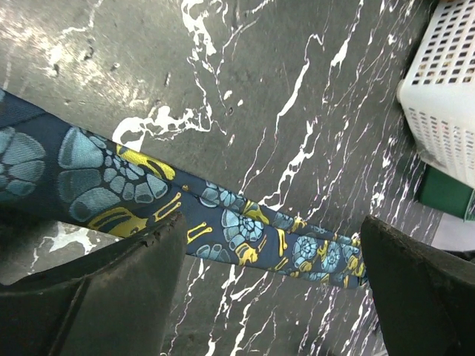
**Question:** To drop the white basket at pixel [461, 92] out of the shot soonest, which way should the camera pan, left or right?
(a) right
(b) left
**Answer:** (b) left

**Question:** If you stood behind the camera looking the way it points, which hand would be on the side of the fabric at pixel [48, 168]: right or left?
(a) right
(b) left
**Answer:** (b) left

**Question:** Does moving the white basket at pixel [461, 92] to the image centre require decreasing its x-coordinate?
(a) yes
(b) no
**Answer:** (a) yes

